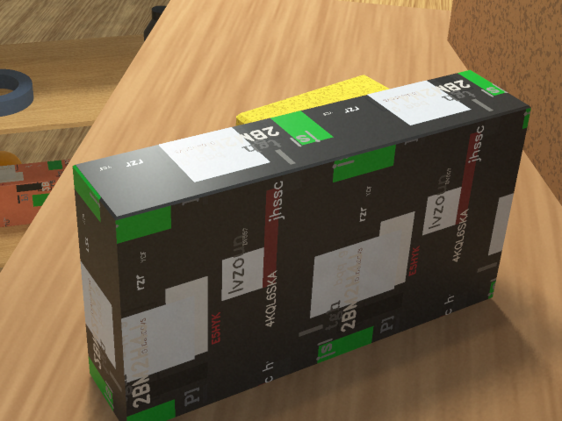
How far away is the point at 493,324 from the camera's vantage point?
415 millimetres

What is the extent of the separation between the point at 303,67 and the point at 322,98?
0.310 ft

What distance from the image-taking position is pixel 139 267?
0.317 metres

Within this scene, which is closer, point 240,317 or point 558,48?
point 240,317

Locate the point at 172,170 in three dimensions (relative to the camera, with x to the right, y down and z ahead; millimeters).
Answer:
(-36, -13, 327)

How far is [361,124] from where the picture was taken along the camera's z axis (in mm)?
360

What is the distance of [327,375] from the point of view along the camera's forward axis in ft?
1.262

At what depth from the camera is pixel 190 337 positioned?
13.58 inches

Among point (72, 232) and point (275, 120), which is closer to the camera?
point (275, 120)

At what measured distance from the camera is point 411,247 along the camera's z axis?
0.383 meters

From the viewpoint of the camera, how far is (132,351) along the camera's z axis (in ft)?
1.095

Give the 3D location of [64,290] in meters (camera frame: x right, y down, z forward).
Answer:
(-0.092, 0.034, 0.422)

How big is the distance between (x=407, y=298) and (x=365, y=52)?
27.9cm

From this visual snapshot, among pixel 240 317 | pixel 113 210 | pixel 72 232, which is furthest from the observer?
pixel 72 232

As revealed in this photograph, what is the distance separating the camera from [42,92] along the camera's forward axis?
5.024 ft

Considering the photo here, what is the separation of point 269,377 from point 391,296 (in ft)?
0.191

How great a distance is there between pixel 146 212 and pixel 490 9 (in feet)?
1.117

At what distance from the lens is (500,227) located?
0.407 metres

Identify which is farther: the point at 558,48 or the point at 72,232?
the point at 558,48

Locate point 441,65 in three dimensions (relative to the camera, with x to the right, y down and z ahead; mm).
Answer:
(101, -92, 629)

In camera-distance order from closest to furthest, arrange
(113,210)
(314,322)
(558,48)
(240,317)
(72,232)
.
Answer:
1. (113,210)
2. (240,317)
3. (314,322)
4. (72,232)
5. (558,48)

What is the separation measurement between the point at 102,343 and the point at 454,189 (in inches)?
5.65

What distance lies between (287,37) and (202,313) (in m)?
0.349
